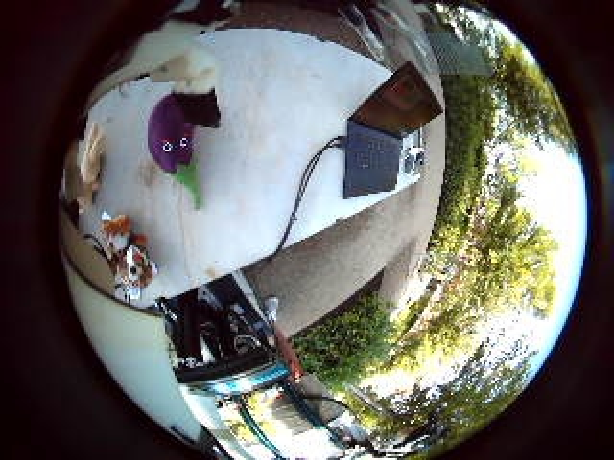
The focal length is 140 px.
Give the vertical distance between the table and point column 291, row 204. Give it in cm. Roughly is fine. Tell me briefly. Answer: Its height is 0 centimetres.
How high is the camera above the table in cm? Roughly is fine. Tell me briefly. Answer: The camera is at 33 centimetres.
